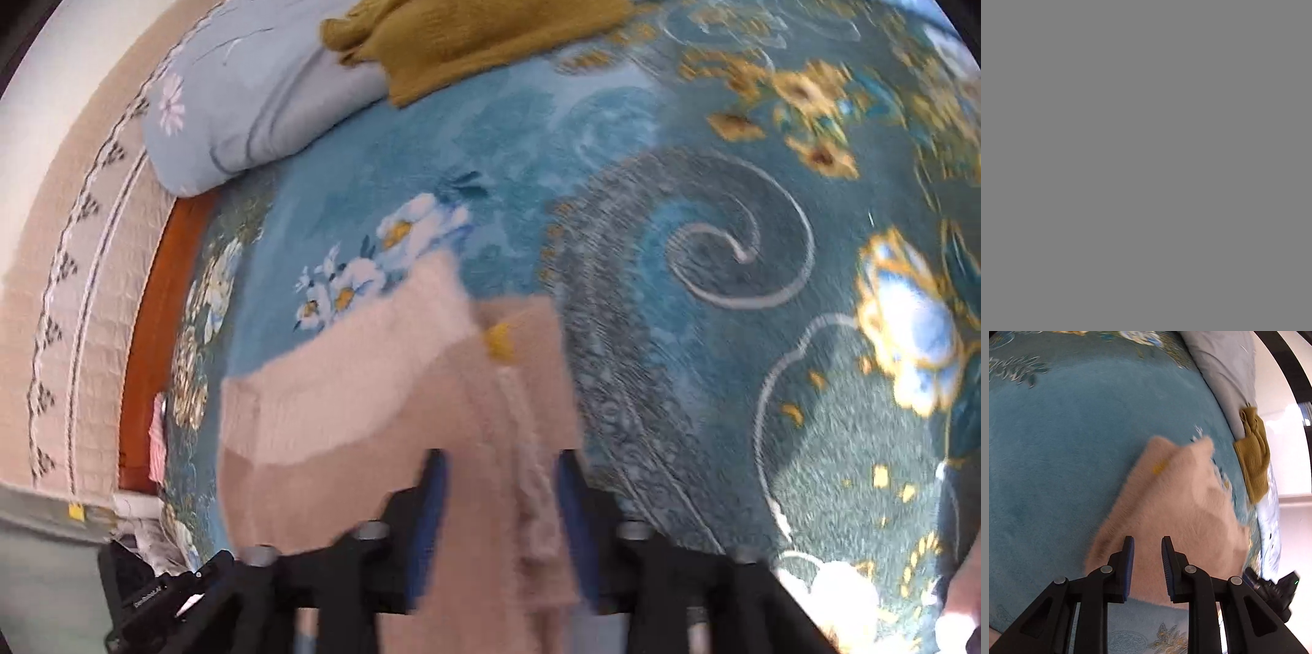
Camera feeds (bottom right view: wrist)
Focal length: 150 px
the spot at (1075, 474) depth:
14 cm
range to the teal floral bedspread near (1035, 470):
11 cm
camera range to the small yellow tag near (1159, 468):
19 cm
